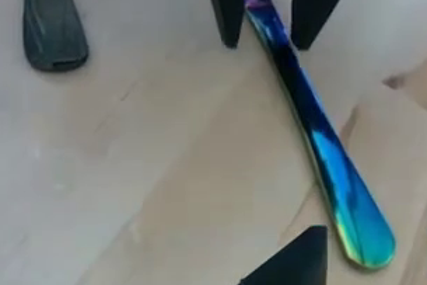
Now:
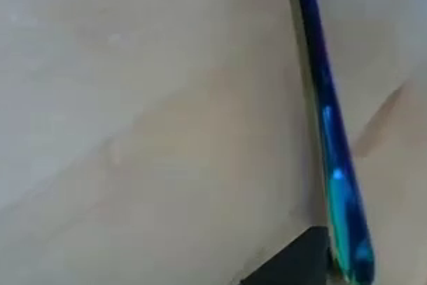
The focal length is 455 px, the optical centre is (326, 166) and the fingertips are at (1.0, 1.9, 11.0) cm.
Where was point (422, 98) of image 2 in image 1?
[378, 112]
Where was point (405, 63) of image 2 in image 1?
[357, 85]
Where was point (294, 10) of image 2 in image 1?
[261, 62]
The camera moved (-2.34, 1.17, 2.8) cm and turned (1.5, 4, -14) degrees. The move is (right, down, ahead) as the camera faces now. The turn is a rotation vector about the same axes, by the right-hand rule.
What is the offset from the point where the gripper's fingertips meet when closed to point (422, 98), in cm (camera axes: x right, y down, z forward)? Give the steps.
Same point in image 1: (378, 112)
Lens distortion: small
Corrected for the turn = (378, 112) rotated by (-1.5, -4, 14) degrees = (356, 134)
Shift in x = 356 - 422 = -66 px
Pixels from centre = 356 - 326 = 30 px
Depth = (focal length * move right - pixels from centre * move ahead) / shift = (455 * (-2.34) - 30 * 2.8) / (-66) = (-1064.7 - 84) / (-66) = -1148.7 / (-66) = 17.4 cm
Right of the camera = (x - centre x) * depth / focal length = (422 - 326) * 17.4 / 455 = 3.7 cm
Down from the camera = (y - centre y) * depth / focal length = (98 - 166) * 17.4 / 455 = -2.6 cm
Offset = (right, down, depth) - fingertips = (3.7, -2.6, 17.4) - (1.0, 1.9, 11.0) = (2.7, -4.5, 6.4) cm
Would the fingertips close on that exact spot? no
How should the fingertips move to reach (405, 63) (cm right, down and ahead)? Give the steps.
Same point in image 1: (357, 85)
Lens distortion: small
Corrected for the turn = (357, 85) rotated by (-1.5, -4, 14) degrees = (343, 103)
Shift in x = 343 - 405 = -62 px
Pixels from centre = 343 - 326 = 17 px
Depth = (focal length * move right - pixels from centre * move ahead) / shift = (455 * (-2.34) - 17 * 2.8) / (-62) = (-1064.7 - 47.6) / (-62) = -1112.3 / (-62) = 17.9 cm
Right of the camera = (x - centre x) * depth / focal length = (405 - 326) * 17.9 / 455 = 3.1 cm
Down from the camera = (y - centre y) * depth / focal length = (63 - 166) * 17.9 / 455 = -4.1 cm
Offset = (right, down, depth) - fingertips = (3.1, -4.1, 17.9) - (1.0, 1.9, 11.0) = (2.1, -6.0, 6.9) cm
Would the fingertips close on that exact spot? no
